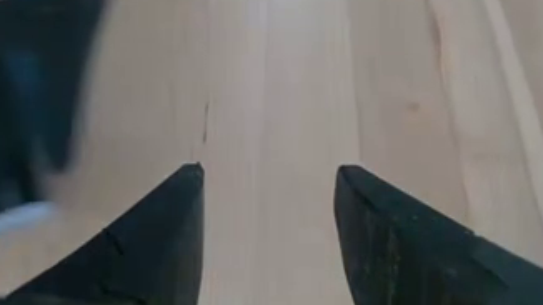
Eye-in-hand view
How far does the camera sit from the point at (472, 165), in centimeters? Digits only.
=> 26.9
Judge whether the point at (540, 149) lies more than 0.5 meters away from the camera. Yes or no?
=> no
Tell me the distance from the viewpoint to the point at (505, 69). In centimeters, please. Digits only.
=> 31.1
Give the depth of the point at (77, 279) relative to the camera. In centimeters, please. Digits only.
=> 6.2
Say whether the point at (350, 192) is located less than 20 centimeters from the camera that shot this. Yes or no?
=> yes
